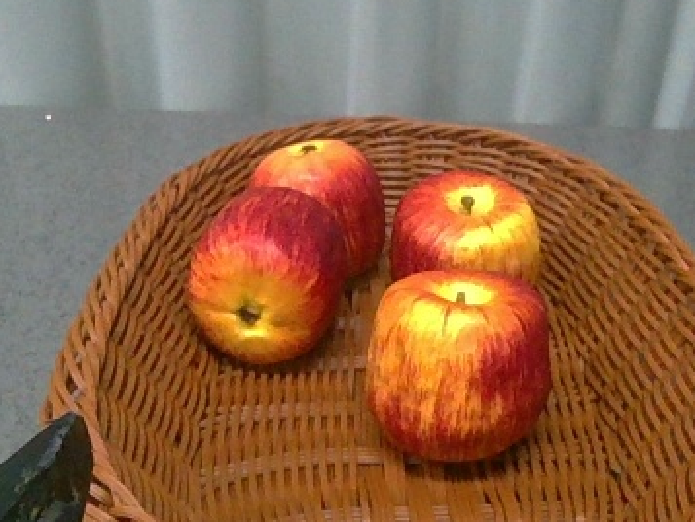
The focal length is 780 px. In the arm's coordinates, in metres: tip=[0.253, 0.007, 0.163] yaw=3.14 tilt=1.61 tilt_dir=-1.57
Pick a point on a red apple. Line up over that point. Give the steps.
Red apple: at (458, 369)
Where the gripper would land: below the picture
Error right in the picture ≈ 0.034 m
Error up in the picture ≈ 0.131 m
Picture right, in the arm's axes = (cos(yaw), sin(yaw)) = (cos(3.14), sin(3.14)) = (-1.000, 0.002)
Picture up, in the arm's axes = (-sin(yaw), cos(yaw)) = (-0.002, -1.000)
Move = error right × picture right + error up × picture up = 0.034 × (-1.000, 0.002) + 0.131 × (-0.002, -1.000) = (-0.034, -0.131) m
New position = tip + move = (0.253, 0.007) + (-0.034, -0.131) = (0.219, -0.124) m
Length of the move = √((-0.034)² + (-0.131)²) = 0.135 m
Lined up before the move (within 0.02 m)? 0.135 ≥ 0.02, so no
